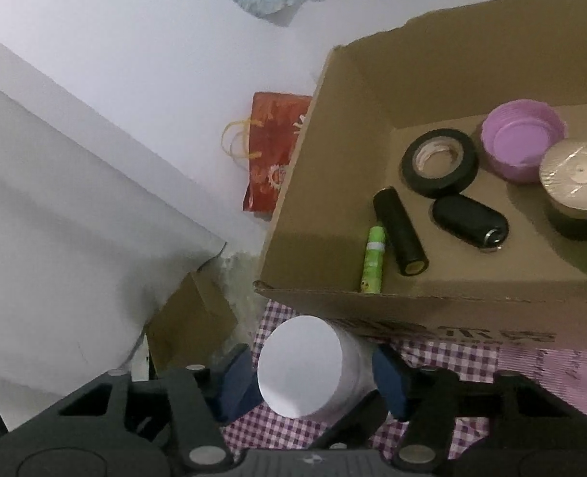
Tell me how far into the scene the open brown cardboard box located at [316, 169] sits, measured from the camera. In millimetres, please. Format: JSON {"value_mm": 239}
